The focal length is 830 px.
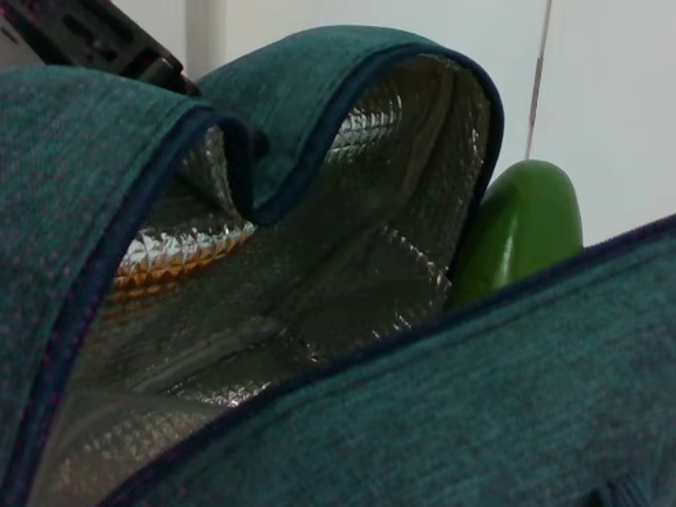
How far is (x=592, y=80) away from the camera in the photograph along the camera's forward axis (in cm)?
48.2

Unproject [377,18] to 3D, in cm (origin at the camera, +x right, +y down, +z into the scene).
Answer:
(3.3, -19.8, 70.4)

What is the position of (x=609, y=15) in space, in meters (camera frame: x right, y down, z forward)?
(0.152, -0.133, 0.463)

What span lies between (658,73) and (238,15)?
0.709 meters

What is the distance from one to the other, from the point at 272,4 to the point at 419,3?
32.8 cm

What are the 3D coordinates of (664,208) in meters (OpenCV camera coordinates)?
(0.179, -0.025, 0.450)

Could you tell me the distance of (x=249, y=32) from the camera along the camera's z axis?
101.7 centimetres

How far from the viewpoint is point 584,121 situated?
1.620 feet

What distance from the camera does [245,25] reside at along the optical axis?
3.365 feet

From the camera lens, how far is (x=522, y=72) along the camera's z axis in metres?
0.539

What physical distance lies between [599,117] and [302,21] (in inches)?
17.39

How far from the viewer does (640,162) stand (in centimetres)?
45.9

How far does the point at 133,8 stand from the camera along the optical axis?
1193 millimetres

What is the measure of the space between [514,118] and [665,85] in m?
0.132

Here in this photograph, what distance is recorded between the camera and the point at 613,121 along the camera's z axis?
47.3cm

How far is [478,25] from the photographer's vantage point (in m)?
0.575
